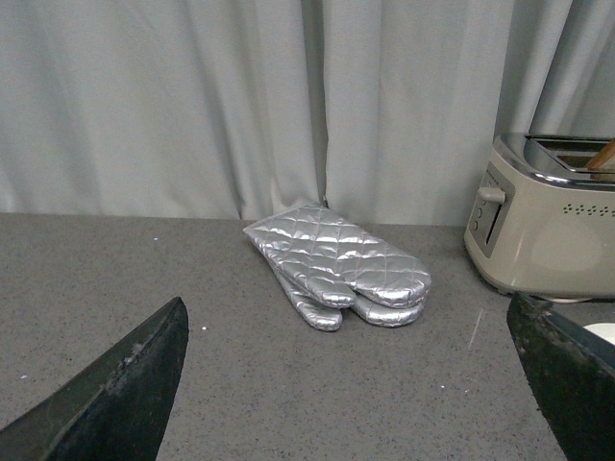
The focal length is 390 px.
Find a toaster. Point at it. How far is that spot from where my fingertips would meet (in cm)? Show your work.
Where the fingertips would meet: pixel (346, 305), depth: about 10.2 cm
Toaster: pixel (539, 237), depth: about 46.4 cm
Forward = object depth - fingertip depth = 46.4 - 10.2 = 36.2 cm
Right of the fingertips: about 27.3 cm
Down from the fingertips: about -1.6 cm
Straight-line distance = sqrt(forward^2 + right^2 + down^2) = sqrt(36.2^2 + 27.3^2 + (-1.6)^2) = 45.4 cm
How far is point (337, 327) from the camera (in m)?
0.466
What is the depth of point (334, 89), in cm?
53.8
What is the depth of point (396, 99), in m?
0.569
